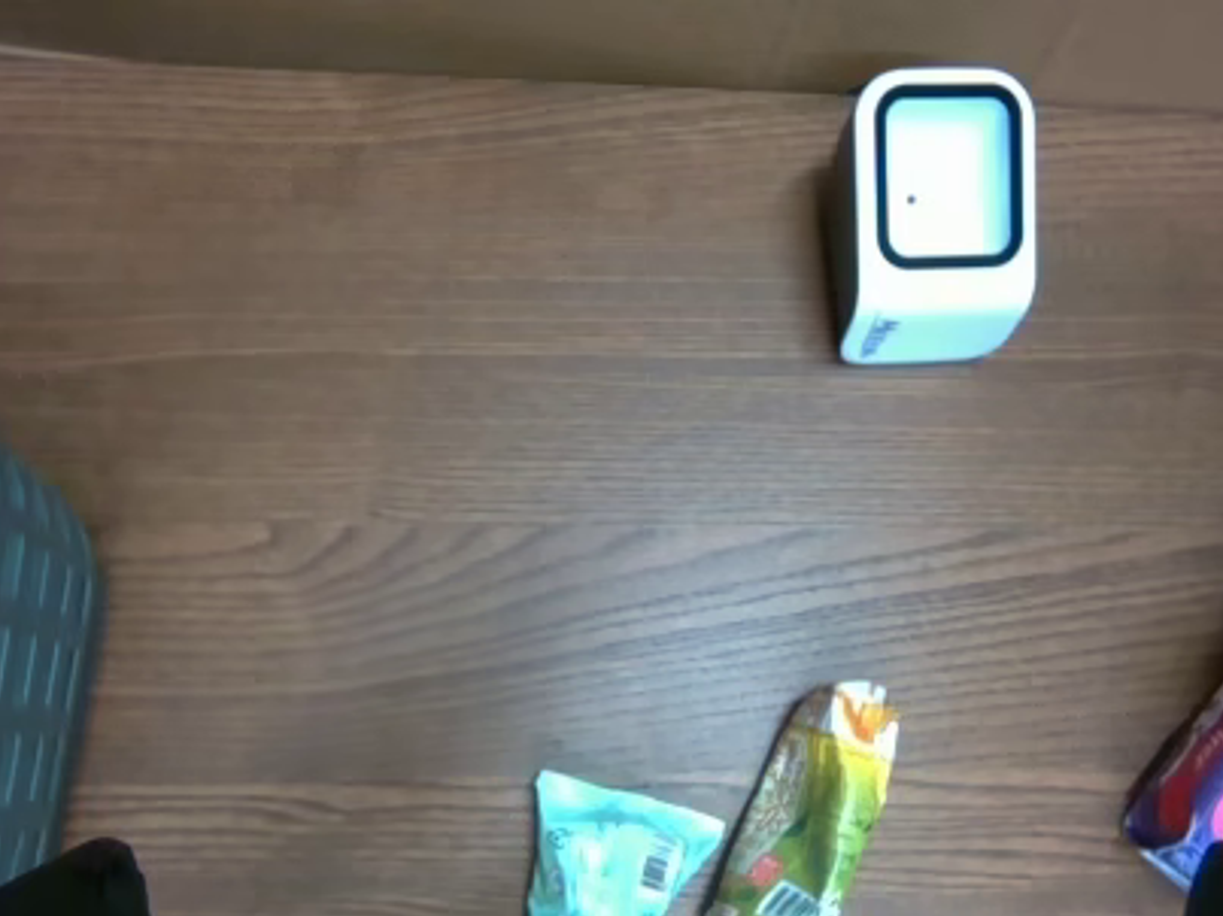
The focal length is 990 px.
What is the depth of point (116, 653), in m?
0.458
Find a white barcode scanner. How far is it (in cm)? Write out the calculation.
Pixel: (930, 195)
Endpoints: (928, 71), (933, 362)
Size in pixels = √((933 − 928)² + (362 − 71)²) = 291 px
Actual size ≈ 13.9 cm
Depth = focal length × actual size / size in pixels = 990 × 13.9 / 291 = 47.3 cm
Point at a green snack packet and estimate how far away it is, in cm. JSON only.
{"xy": [820, 787], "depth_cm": 43.0}
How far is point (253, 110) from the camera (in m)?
0.525
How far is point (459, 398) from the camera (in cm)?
50.0
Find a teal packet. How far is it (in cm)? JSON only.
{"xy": [626, 844], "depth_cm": 43.2}
